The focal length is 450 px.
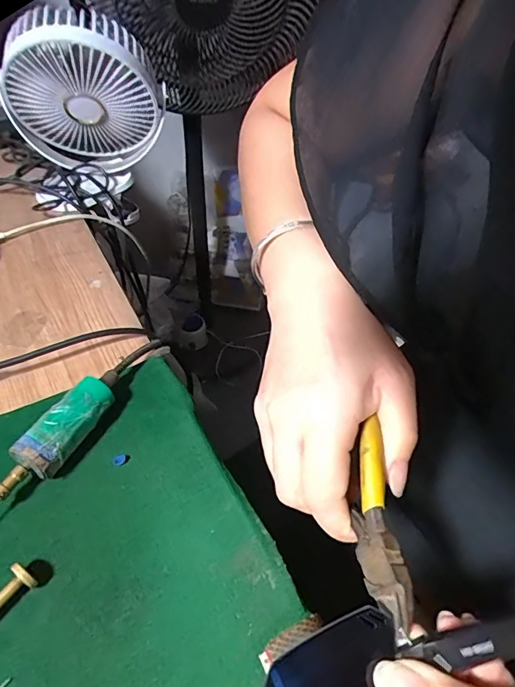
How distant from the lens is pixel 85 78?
1.409 ft

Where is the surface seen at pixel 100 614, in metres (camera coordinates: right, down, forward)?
(-0.079, 0.137, 0.223)

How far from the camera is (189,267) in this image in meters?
1.45

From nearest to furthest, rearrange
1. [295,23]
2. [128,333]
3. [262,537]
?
[262,537]
[128,333]
[295,23]

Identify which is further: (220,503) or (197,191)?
(197,191)

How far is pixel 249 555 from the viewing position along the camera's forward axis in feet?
0.79

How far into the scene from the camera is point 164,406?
30.8 cm

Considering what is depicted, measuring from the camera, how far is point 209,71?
2.859ft

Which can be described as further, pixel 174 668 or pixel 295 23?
pixel 295 23

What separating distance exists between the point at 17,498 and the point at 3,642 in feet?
0.25

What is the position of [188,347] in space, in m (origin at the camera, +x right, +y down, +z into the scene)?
(-0.211, 0.012, 1.354)

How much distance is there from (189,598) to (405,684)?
4.50 inches

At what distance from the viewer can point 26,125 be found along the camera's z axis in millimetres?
486

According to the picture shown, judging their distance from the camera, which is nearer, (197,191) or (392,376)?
(392,376)

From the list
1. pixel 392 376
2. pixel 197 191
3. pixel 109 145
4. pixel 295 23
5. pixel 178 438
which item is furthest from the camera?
pixel 197 191

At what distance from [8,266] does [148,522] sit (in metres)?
0.29

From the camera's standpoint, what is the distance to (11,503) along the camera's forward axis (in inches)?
10.24

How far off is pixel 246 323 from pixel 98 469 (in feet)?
4.06

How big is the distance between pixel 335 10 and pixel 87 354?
0.28 metres

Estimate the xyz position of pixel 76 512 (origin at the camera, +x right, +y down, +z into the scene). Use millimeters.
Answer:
(-106, 99, 257)

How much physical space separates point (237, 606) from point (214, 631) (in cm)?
1.6

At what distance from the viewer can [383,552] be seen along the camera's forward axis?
0.599ft

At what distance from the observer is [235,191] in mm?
1390
